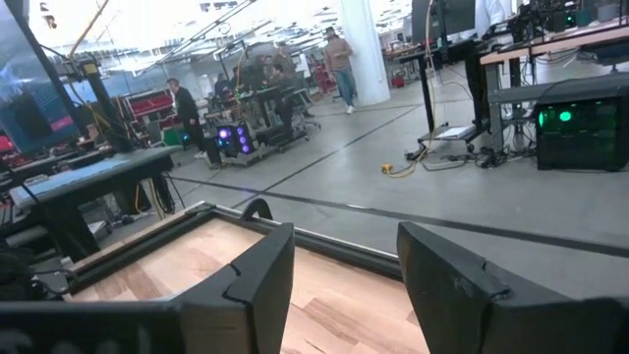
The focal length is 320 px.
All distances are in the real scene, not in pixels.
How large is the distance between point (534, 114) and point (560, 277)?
1.387 meters

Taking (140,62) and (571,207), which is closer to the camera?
(571,207)

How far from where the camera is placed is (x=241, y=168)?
4721mm

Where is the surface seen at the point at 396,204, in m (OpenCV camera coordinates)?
(0.630, 0.198, 2.473)

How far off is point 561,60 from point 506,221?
91.72 inches

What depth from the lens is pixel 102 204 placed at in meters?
3.537

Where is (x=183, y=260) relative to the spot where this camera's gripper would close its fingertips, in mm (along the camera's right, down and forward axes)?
(-262, 137, 495)

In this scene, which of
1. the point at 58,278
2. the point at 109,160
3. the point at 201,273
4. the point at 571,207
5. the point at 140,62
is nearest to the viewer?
the point at 201,273

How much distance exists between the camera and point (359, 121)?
5354 mm

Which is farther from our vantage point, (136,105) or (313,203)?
(136,105)

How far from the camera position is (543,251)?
62.33 inches

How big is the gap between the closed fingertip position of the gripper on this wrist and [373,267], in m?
0.332

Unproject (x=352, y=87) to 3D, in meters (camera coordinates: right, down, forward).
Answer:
(0.656, -1.619, 5.646)

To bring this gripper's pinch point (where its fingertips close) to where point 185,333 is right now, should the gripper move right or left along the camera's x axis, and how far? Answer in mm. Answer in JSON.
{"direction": "left", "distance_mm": 26}

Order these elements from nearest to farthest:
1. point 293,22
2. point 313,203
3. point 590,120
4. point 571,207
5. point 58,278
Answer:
point 58,278 → point 571,207 → point 590,120 → point 313,203 → point 293,22

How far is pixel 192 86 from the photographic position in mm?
5273

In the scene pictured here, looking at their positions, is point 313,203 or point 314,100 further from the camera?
point 314,100

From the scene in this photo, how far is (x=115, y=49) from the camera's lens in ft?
15.714

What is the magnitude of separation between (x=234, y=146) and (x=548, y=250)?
13.668ft

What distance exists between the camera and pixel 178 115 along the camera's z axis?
5.145 m

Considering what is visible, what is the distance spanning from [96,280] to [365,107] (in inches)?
222.78

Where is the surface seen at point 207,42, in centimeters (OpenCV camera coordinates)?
(-180.4, -227.8, 532.6)

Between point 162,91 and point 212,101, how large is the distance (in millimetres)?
895

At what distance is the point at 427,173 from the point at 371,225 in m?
0.943

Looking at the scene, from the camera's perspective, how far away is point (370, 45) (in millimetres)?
5242

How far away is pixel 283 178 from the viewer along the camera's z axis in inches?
148.79

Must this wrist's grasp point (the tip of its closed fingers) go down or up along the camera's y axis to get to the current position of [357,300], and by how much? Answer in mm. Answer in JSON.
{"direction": "down", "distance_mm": 128}
